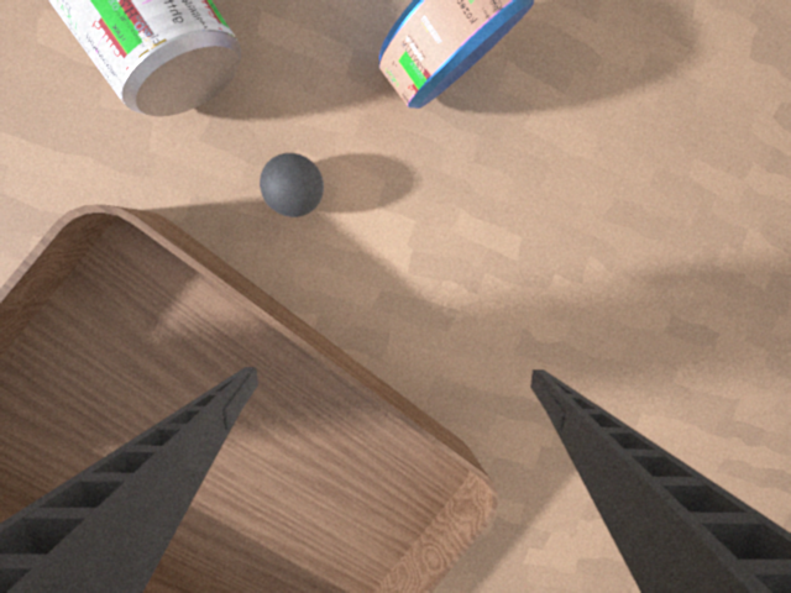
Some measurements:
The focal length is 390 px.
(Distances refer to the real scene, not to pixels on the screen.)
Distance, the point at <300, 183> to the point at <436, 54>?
0.10 m
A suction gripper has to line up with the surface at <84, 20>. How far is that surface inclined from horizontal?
41 degrees
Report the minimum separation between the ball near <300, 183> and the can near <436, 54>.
0.06 m
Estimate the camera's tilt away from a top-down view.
14 degrees
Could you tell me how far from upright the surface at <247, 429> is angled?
90 degrees
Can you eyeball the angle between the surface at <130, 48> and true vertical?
70 degrees
